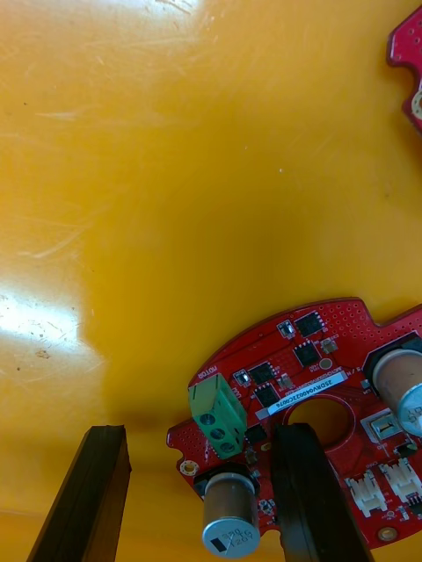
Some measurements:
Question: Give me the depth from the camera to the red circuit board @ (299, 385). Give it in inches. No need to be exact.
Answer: I'd say 4 inches.

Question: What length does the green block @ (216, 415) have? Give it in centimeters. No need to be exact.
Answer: Roughly 2 centimeters.

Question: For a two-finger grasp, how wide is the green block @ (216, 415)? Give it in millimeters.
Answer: About 13 millimeters.

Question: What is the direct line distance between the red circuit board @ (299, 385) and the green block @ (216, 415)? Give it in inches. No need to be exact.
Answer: The distance is about 1 inch.

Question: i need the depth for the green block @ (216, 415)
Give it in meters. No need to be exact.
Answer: About 0.09 meters from the camera.

